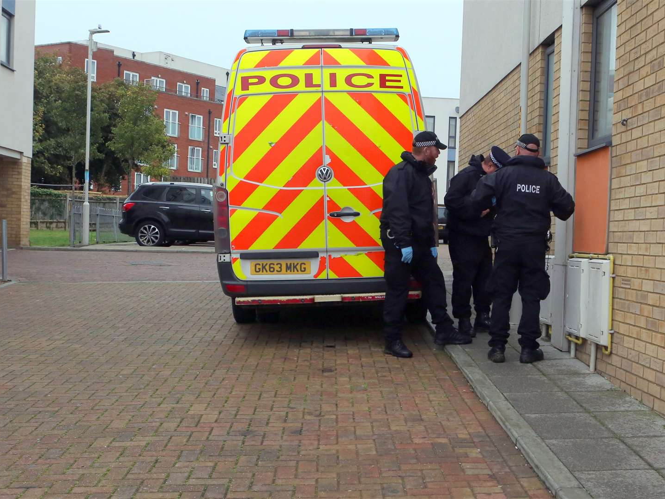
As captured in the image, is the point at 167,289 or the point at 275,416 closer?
the point at 275,416

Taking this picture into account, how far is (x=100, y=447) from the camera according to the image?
14.8ft

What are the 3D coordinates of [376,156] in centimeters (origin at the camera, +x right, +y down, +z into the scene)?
(41, -87, 737)

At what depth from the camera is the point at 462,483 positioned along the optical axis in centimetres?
395

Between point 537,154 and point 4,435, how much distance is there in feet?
14.5

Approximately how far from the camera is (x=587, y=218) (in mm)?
6325

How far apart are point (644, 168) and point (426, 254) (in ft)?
7.47

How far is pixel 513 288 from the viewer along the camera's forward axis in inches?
249

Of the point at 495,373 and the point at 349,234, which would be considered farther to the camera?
the point at 349,234

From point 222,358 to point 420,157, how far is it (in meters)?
2.53

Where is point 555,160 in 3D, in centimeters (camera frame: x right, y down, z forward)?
(211, -84, 741)

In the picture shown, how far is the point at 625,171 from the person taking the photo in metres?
5.61

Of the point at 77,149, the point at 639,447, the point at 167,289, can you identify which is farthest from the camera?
the point at 77,149

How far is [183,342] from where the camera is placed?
785 cm

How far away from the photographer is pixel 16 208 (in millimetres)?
21247

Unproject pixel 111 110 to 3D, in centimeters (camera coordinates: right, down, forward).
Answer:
(-1324, -830, 4689)

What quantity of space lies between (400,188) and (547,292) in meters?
1.52

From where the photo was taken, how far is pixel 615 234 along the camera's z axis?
5.74m

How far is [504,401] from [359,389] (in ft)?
3.74

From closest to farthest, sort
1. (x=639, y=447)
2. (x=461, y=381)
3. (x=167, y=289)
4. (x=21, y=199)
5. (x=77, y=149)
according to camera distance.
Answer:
(x=639, y=447) → (x=461, y=381) → (x=167, y=289) → (x=21, y=199) → (x=77, y=149)

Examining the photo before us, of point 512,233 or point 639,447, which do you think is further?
point 512,233

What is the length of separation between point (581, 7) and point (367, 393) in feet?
12.4

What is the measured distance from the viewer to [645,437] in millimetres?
4447
